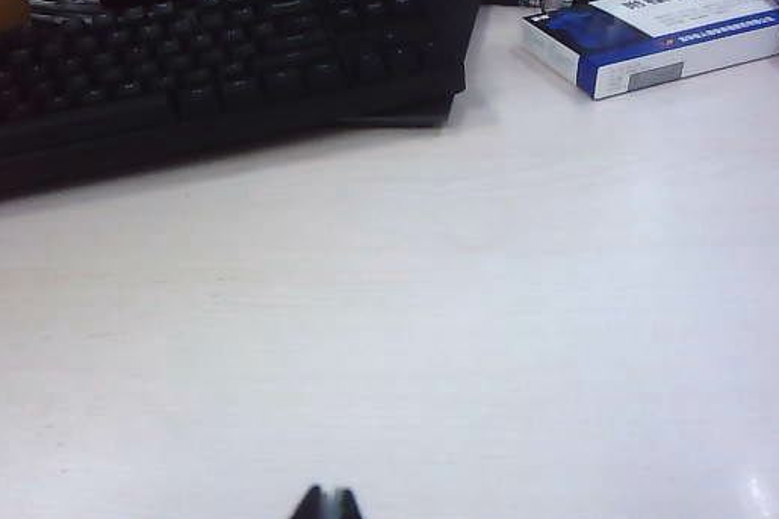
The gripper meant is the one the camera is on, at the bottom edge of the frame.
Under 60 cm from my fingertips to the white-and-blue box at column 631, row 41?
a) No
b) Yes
b)

